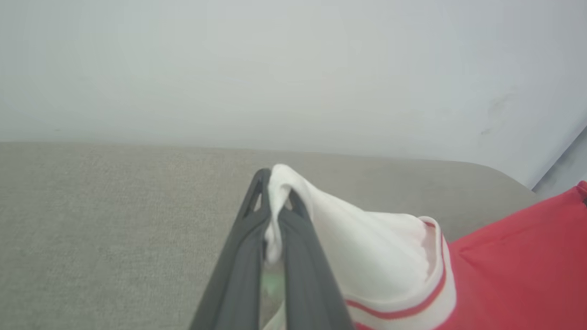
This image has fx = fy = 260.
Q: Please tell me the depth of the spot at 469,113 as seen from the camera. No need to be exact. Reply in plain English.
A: Around 75 cm.
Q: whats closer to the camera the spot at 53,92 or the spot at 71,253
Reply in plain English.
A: I'd say the spot at 71,253.
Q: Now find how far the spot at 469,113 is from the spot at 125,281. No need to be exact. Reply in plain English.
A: Close to 87 cm.
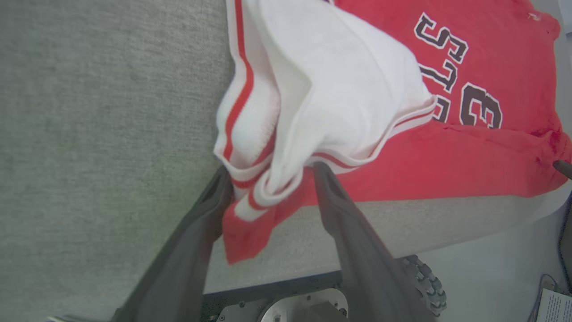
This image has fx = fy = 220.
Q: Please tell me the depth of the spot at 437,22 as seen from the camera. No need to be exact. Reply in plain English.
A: Around 18 cm.
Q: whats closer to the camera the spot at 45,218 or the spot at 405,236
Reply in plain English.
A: I'd say the spot at 45,218.
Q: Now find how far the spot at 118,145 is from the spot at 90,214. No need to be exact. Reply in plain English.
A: Close to 3 cm.
